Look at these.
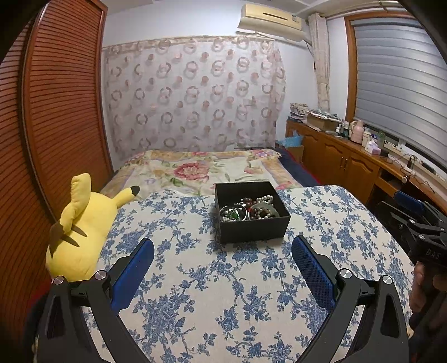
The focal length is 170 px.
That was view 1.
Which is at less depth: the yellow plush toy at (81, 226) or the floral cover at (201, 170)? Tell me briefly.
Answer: The yellow plush toy is nearer.
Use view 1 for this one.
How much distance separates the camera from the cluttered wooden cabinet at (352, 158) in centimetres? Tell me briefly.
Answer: 121.0 centimetres or so.
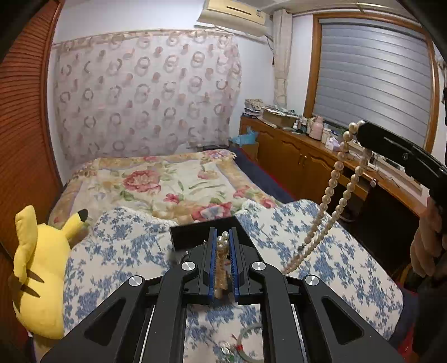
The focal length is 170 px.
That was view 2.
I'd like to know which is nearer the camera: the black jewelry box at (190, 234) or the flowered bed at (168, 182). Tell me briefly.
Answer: Going with the black jewelry box.
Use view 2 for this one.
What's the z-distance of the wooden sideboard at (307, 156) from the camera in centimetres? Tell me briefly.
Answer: I'd estimate 142.5 centimetres.
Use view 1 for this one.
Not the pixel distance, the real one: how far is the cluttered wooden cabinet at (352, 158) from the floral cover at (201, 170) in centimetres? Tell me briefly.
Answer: They're about 132.5 centimetres apart.
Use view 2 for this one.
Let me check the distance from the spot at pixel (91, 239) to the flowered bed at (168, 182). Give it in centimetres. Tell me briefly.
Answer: approx 62.6 centimetres
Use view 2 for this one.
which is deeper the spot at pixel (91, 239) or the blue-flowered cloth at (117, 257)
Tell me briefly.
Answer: The farther one is the spot at pixel (91, 239).
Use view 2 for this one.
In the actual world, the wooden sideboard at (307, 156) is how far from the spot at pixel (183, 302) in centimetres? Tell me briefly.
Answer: About 161.4 centimetres.
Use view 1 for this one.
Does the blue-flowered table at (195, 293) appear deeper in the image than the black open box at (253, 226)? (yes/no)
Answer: No.
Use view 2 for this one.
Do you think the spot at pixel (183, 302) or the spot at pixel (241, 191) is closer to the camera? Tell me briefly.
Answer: Closer: the spot at pixel (183, 302)
